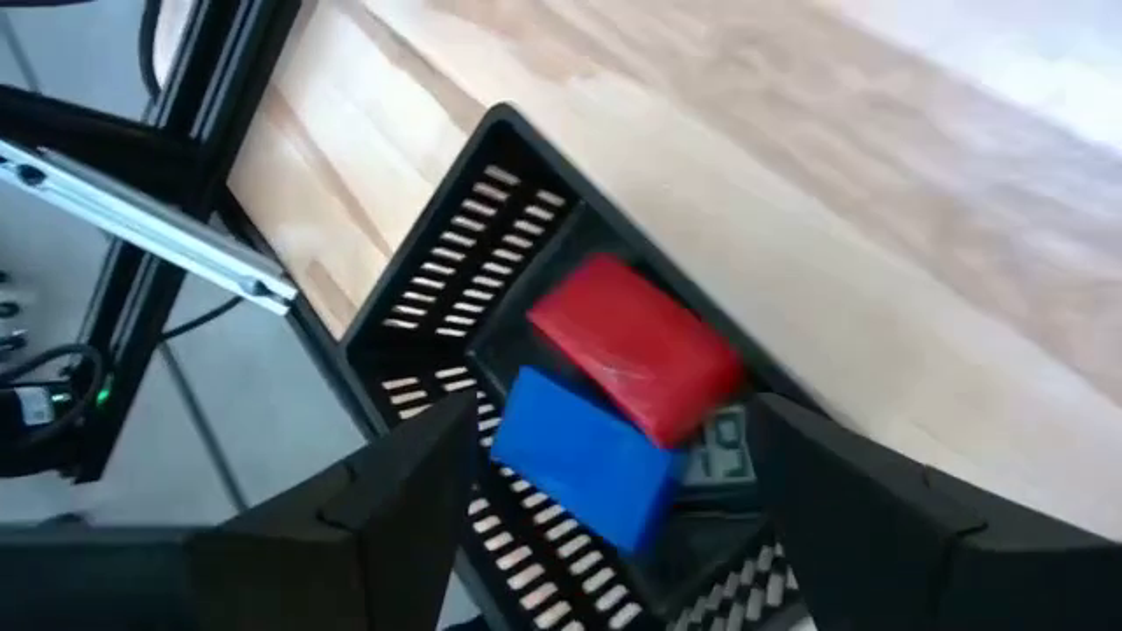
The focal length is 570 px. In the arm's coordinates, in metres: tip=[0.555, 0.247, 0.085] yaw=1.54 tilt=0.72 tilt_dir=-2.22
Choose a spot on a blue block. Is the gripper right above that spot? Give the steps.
Blue block: pixel (588, 460)
Spot straight below the gripper: (731, 391)
Offset right in the picture ≈ -0.044 m
Offset up in the picture ≈ -0.024 m
Picture right, in the arm's axes = (cos(yaw), sin(yaw)) = (cos(1.54), sin(1.54)) = (0.031, 1.000)
Picture up, in the arm's axes = (-sin(yaw), cos(yaw)) = (-1.000, 0.031)
Move = offset right × picture right + offset up × picture up = -0.044 × (0.031, 1.000) + (-0.024) × (-1.000, 0.031) = (0.023, -0.045) m
Goal = tip + move = (0.555, 0.247) + (0.023, -0.045) = (0.578, 0.202) m
Distance to move = √(0.023² + (-0.045)²) = 0.051 m
Lined up (within 0.02 m)? 0.051 ≥ 0.02, so no
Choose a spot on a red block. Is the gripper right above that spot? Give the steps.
Red block: pixel (633, 351)
Spot straight below the gripper: (731, 391)
Offset right in the picture ≈ -0.026 m
Offset up in the picture ≈ 0.011 m
Picture right, in the arm's axes = (cos(yaw), sin(yaw)) = (cos(1.54), sin(1.54)) = (0.031, 1.000)
Picture up, in the arm's axes = (-sin(yaw), cos(yaw)) = (-1.000, 0.031)
Move = offset right × picture right + offset up × picture up = -0.026 × (0.031, 1.000) + 0.011 × (-1.000, 0.031) = (-0.012, -0.026) m
Goal = tip + move = (0.555, 0.247) + (-0.012, -0.026) = (0.543, 0.221) m
Distance to move = √((-0.012)² + (-0.026)²) = 0.029 m
Lined up (within 0.02 m)? 0.029 ≥ 0.02, so no
